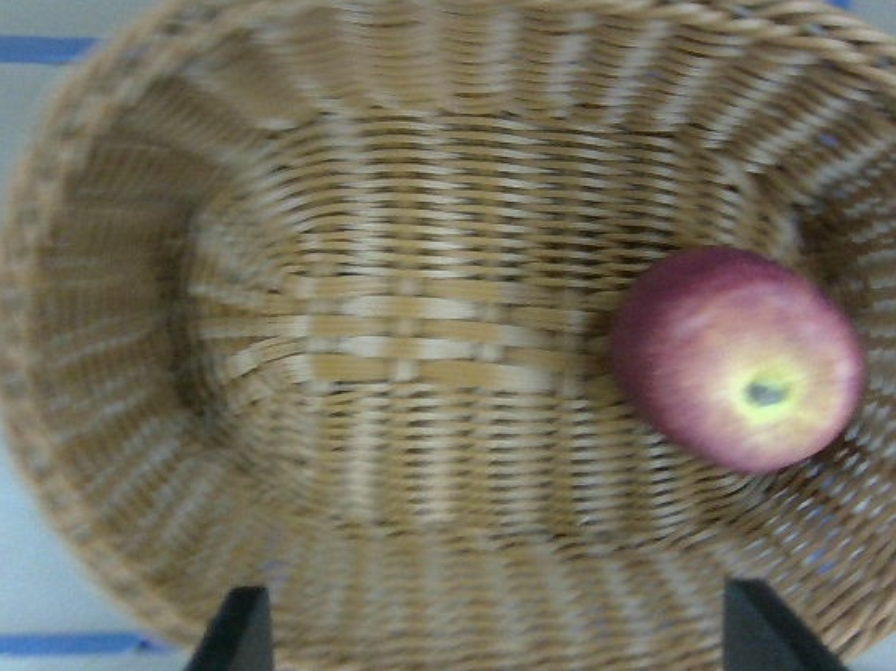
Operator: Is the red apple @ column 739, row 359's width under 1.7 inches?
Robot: No.
